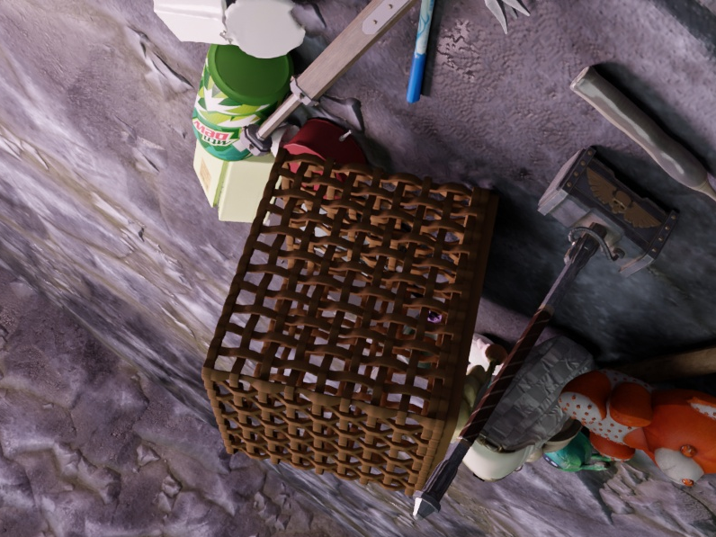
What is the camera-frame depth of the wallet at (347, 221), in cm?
97.3
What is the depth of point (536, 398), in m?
0.86
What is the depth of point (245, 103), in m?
0.79
